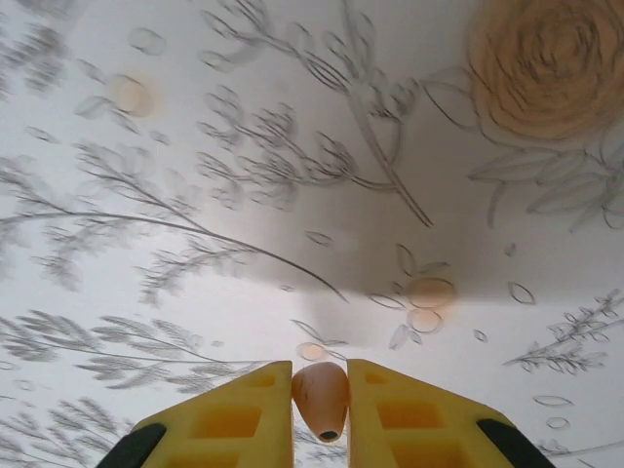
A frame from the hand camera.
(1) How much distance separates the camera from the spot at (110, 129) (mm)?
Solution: 95 mm
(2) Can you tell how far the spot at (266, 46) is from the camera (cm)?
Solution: 8.3 cm
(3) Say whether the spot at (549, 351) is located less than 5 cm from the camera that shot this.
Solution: No
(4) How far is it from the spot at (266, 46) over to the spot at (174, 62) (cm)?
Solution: 2.2 cm
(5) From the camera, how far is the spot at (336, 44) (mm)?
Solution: 81 mm
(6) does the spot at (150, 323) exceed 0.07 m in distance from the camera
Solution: Yes
